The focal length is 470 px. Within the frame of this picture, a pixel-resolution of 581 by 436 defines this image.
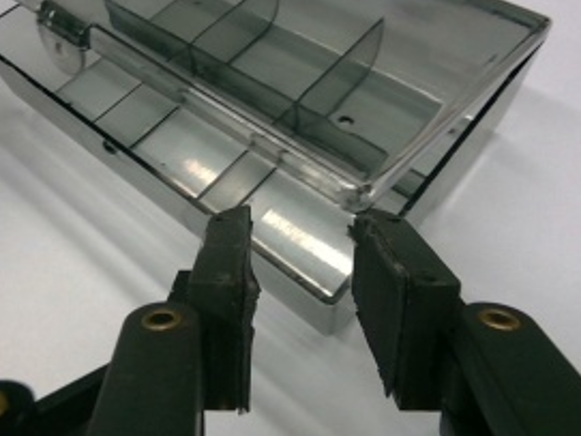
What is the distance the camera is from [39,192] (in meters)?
0.195

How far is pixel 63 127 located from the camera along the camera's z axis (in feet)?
0.622

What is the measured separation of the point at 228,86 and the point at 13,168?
103 mm

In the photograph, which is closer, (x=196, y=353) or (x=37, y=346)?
(x=196, y=353)

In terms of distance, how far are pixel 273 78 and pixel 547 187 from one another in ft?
0.409

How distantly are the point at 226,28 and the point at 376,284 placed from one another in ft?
0.543

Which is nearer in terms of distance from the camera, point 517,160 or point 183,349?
point 183,349

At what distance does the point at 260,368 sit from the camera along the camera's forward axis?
0.504ft

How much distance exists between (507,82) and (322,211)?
0.076 m

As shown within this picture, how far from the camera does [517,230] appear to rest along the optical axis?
0.575 feet

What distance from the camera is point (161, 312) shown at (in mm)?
70

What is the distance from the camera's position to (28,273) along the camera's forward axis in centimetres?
17.5

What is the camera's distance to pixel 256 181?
0.190m

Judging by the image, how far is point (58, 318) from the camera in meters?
0.165

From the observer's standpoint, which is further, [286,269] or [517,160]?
[517,160]

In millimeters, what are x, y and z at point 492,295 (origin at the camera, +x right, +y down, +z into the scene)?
(69, 26, 163)

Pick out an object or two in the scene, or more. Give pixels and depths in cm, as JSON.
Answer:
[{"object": "lid", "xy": [294, 35], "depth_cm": 23.4}]

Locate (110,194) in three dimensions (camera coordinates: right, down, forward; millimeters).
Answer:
(-76, -10, 192)
